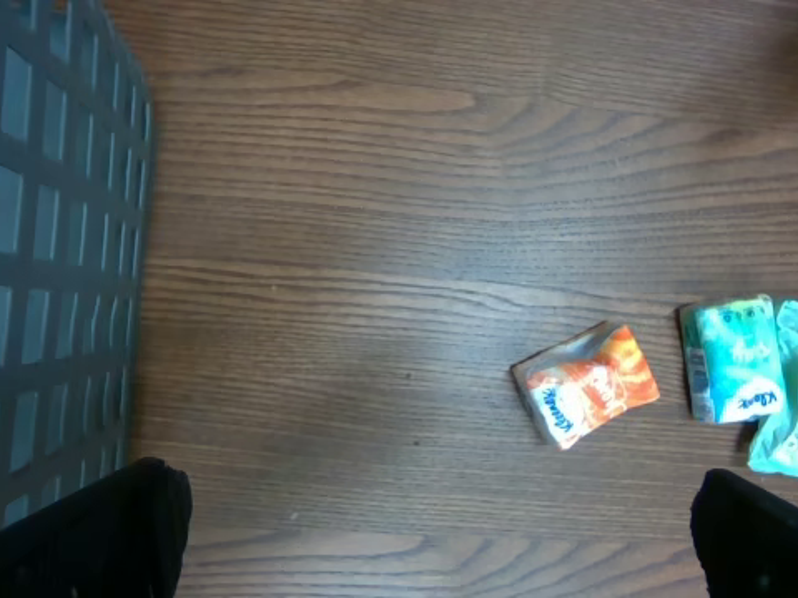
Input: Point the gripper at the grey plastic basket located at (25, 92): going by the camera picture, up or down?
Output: up
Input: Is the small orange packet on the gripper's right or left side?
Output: right
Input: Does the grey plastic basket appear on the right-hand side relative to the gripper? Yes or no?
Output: no
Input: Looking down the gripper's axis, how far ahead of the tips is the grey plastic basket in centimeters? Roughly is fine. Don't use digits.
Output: eleven centimetres
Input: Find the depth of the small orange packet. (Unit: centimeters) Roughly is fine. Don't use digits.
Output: thirty-two centimetres
